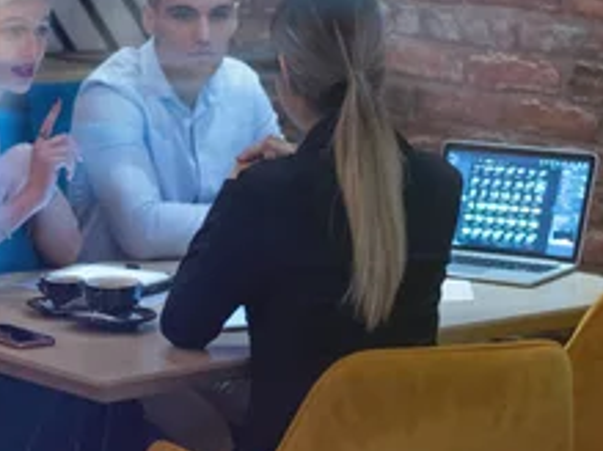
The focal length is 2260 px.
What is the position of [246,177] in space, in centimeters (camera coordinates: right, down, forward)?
(-7, -7, 308)

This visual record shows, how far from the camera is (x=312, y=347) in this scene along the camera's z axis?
10.4 feet

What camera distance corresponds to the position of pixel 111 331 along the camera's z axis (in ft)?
10.9

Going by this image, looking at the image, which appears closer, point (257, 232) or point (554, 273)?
point (257, 232)

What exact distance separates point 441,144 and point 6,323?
1365mm

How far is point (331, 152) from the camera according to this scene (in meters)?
3.12

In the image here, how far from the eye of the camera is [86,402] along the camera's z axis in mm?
3527

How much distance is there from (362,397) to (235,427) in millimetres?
882

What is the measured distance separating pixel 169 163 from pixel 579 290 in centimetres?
73

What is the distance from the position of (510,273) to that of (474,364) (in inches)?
40.4

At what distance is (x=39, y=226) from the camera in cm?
352

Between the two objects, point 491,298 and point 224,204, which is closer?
point 224,204

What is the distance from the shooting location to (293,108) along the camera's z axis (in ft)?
10.7

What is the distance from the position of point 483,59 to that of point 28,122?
1243 millimetres

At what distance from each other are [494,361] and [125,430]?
38.9 inches

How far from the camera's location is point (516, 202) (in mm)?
4054

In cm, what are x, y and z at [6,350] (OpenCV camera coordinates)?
(-41, 18, 315)

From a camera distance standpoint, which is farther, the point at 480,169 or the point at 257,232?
the point at 480,169

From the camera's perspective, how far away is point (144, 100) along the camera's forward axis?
382 cm

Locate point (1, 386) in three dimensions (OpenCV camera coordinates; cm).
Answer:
(-49, 26, 365)

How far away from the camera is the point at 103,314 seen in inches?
132
